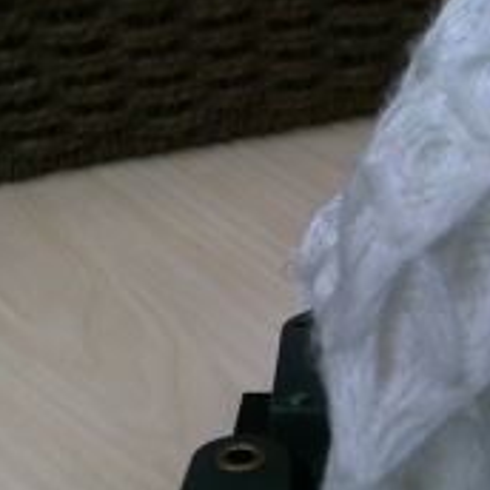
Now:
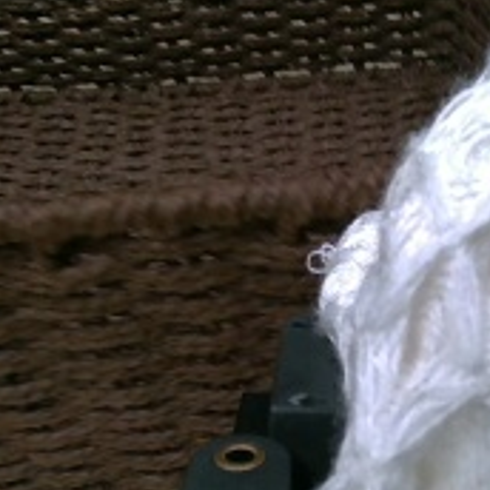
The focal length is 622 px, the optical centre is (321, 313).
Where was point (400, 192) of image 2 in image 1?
moved
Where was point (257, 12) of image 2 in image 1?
out of view
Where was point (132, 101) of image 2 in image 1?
out of view
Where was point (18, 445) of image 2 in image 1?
out of view
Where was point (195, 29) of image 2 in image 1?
out of view
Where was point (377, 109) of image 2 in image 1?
out of view
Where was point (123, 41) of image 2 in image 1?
out of view
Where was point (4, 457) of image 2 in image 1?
out of view
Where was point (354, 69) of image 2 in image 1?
out of view
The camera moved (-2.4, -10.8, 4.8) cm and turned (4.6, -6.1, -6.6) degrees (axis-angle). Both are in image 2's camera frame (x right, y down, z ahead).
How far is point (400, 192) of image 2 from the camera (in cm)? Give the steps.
Same point in image 1: it moved, so can't triangulate
Depth ≈ 6.6 cm
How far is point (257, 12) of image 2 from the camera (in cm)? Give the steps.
Same point in image 1: out of view, so can't triangulate
Depth ≈ 34.3 cm
